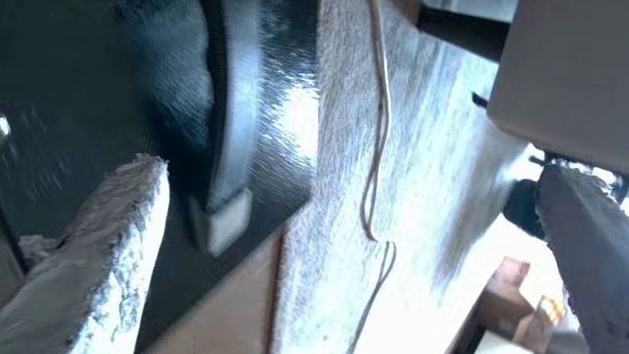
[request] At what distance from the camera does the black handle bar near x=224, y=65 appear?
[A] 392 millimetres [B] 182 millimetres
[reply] [B] 182 millimetres
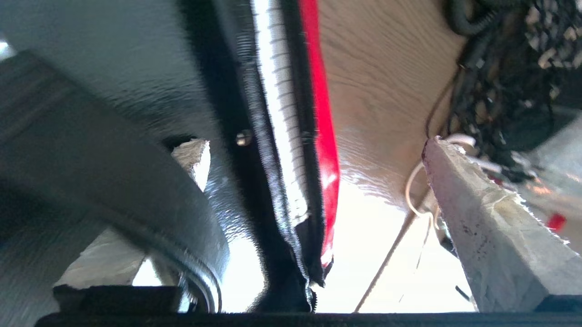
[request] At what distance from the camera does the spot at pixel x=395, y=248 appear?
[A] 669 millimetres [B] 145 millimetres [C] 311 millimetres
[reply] [A] 669 millimetres
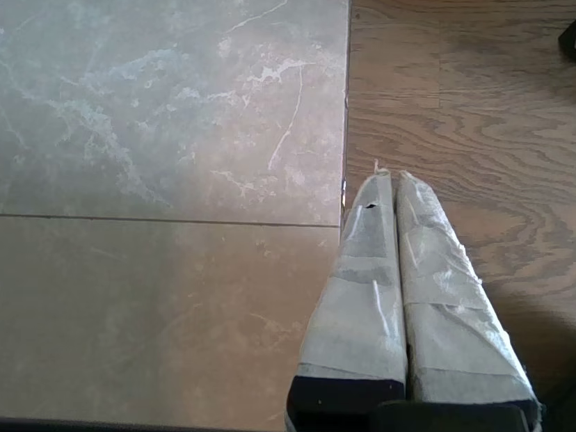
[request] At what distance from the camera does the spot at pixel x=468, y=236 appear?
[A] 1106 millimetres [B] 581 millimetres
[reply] [B] 581 millimetres
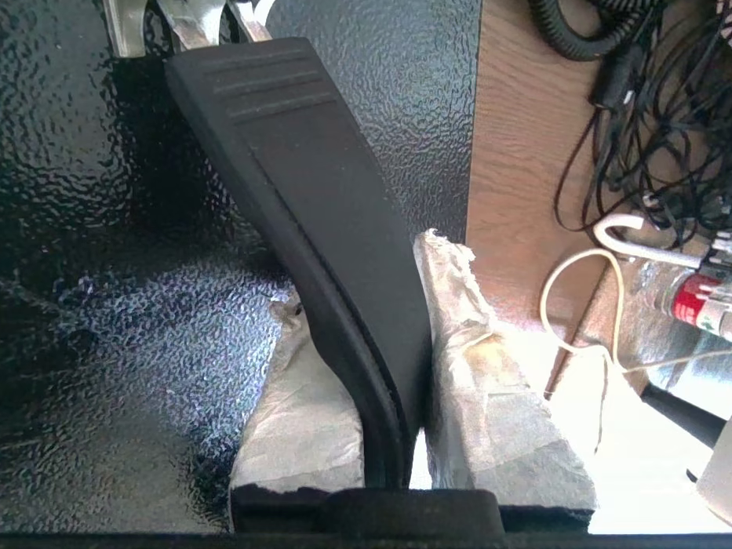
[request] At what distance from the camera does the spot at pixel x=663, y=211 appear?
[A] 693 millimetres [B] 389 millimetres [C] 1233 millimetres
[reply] [A] 693 millimetres
